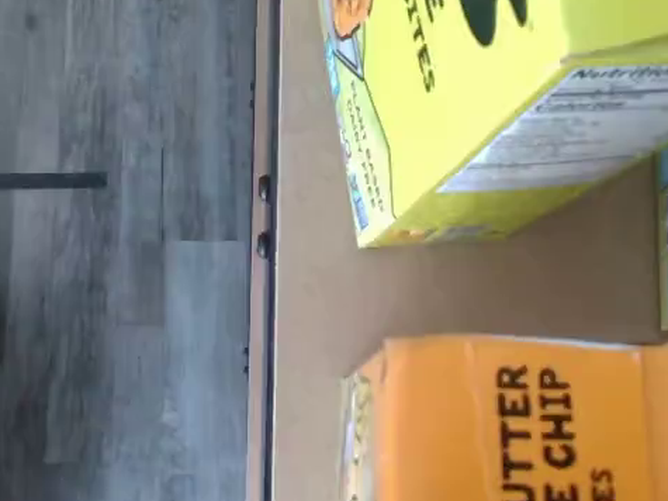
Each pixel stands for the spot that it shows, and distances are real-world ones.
direct distance the spot at column 366, row 303–the spot at column 394, row 245: 21 mm
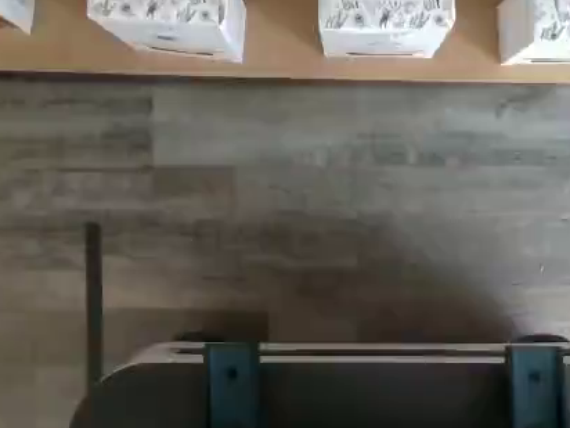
direct distance the spot at column 426, row 83–the spot at column 446, row 421: 454 mm
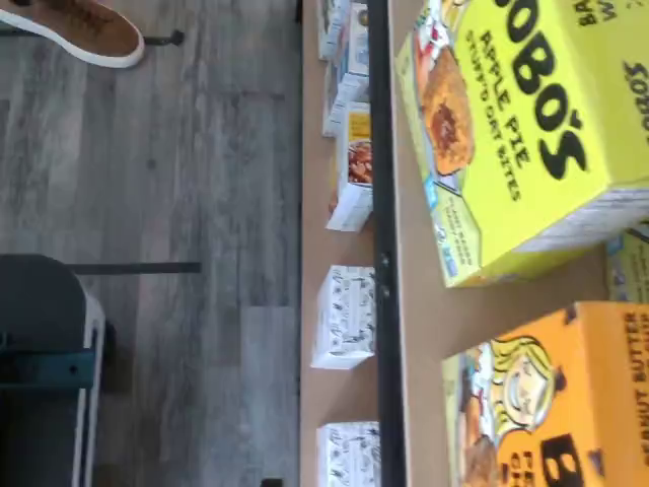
direct distance the spot at column 361, row 458–the spot at column 95, row 124: 774 mm
